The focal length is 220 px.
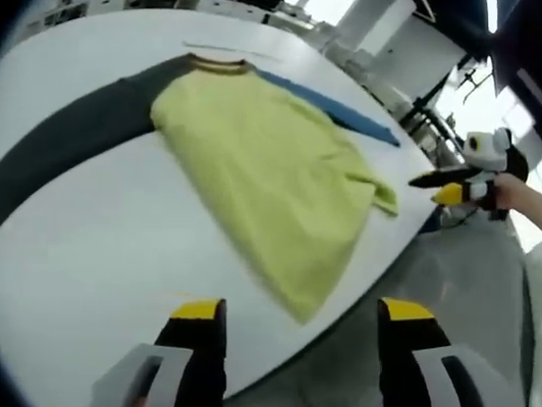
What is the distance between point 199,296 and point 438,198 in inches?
12.19

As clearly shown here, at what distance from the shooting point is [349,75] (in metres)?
2.966

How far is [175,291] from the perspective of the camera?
134 millimetres

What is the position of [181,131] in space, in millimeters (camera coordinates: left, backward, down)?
(92, -199, -73)

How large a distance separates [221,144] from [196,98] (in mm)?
99

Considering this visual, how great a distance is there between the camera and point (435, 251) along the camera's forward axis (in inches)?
10.72

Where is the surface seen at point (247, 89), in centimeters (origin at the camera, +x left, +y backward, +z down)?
(4.5, -32.6, -19.0)

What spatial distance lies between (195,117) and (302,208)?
0.153 m

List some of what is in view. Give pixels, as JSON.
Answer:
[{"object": "white counter", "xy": [89, 276]}]

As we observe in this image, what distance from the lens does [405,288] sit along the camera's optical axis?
0.807 ft

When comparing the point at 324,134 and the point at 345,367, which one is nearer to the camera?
the point at 345,367

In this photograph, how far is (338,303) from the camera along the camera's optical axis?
17.9cm

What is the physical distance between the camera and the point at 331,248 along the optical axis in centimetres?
18.7

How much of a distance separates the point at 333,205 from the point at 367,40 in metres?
4.492

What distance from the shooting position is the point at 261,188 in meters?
0.202

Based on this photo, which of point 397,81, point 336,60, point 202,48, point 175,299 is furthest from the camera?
point 397,81

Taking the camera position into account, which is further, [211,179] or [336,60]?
[336,60]

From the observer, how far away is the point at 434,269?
0.250 metres
